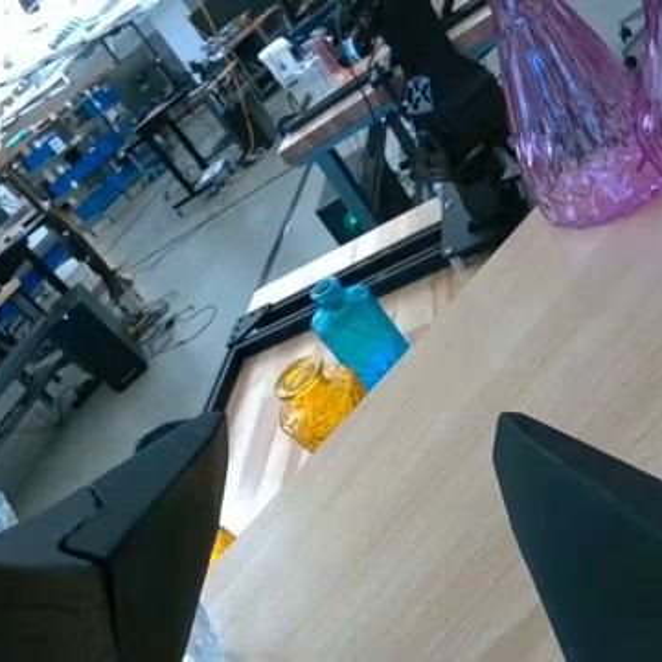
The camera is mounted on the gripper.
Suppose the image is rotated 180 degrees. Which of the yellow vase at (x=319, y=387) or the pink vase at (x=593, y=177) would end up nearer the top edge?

The yellow vase.

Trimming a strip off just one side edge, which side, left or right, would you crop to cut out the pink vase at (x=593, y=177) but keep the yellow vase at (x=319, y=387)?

Right.

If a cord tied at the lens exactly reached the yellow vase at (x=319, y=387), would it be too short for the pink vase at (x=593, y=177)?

No.

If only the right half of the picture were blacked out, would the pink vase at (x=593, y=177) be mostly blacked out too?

Yes.

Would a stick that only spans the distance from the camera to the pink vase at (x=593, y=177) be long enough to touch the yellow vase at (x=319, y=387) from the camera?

No.

